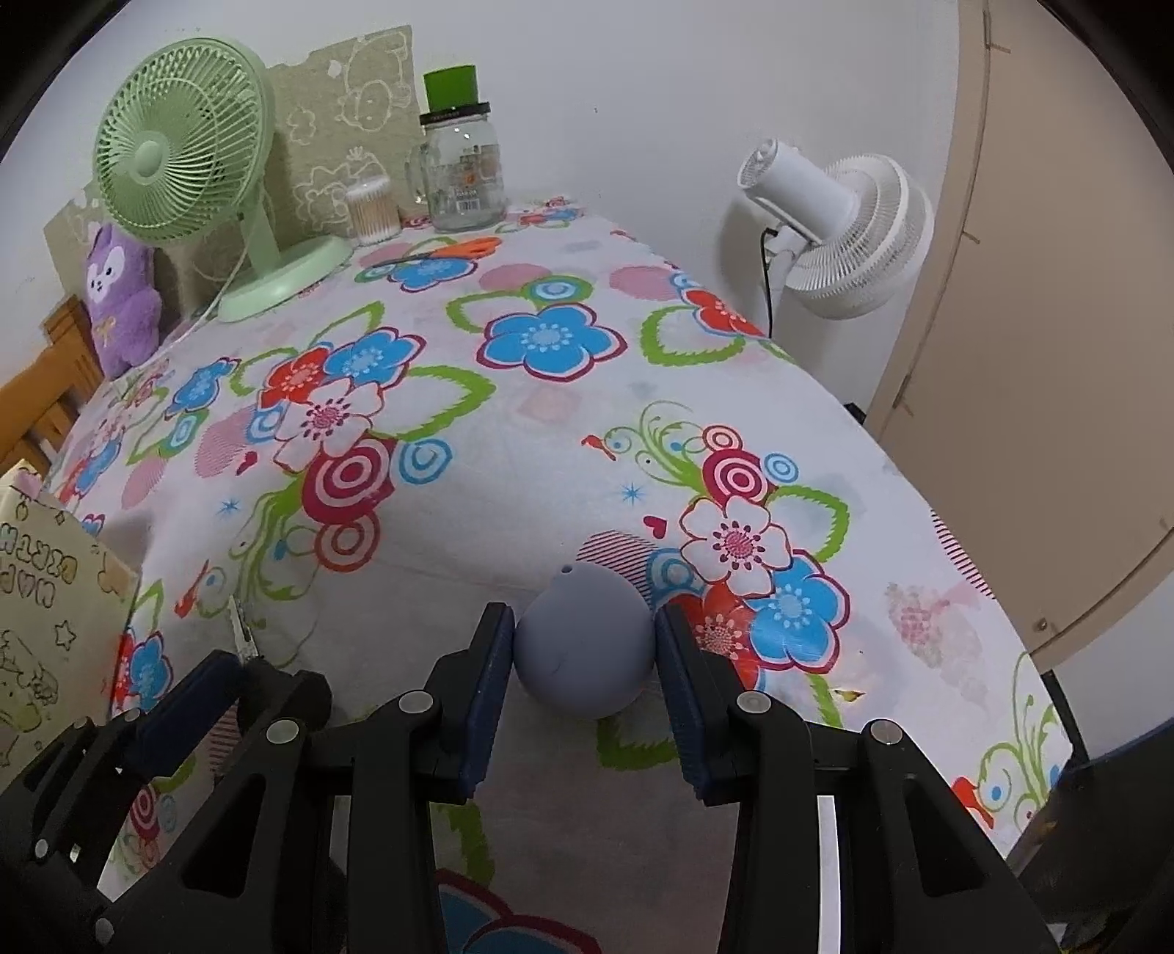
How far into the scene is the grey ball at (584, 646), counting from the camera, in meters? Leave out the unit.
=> 0.111
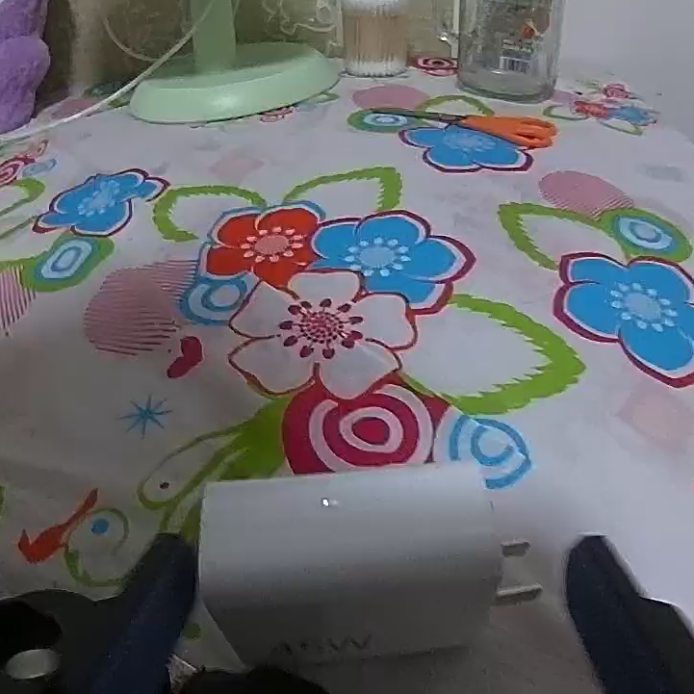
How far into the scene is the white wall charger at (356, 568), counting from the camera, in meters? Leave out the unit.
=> 0.102
